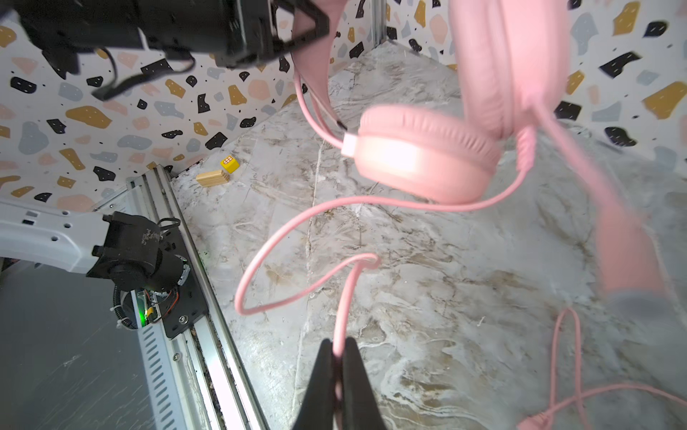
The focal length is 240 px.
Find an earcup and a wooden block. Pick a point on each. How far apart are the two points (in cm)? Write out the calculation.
Earcup: pixel (418, 151), depth ≈ 14.4 cm
Wooden block: pixel (213, 178), depth ≈ 53.1 cm
Difference in the image plane ≈ 32.5 cm
Depth difference = 53.1 - 14.4 = 38.7 cm
Distance = √(difference in the image plane² + depth difference²) = √(32.5² + 38.7²) = 50.5 cm
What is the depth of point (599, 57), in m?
0.412
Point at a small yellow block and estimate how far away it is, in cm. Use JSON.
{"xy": [230, 165], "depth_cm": 54.9}
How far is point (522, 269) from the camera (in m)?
0.362
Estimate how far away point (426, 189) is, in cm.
15.0
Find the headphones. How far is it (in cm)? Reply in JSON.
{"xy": [511, 41], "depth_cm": 12.7}
